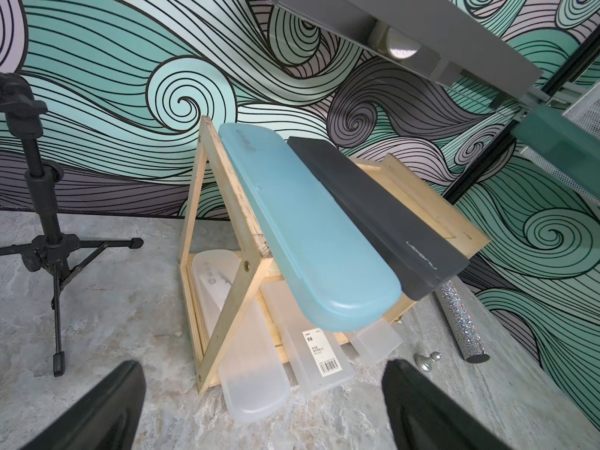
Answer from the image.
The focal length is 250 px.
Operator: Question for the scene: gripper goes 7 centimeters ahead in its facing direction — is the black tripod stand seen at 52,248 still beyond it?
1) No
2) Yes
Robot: 2)
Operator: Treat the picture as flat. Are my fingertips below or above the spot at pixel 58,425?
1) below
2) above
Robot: 2)
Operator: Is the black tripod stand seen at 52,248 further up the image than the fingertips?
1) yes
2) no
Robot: 1)
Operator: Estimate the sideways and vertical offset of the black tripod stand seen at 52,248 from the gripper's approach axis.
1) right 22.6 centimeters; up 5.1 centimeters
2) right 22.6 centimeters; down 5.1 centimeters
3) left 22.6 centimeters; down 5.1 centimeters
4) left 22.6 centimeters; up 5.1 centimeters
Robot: 3)
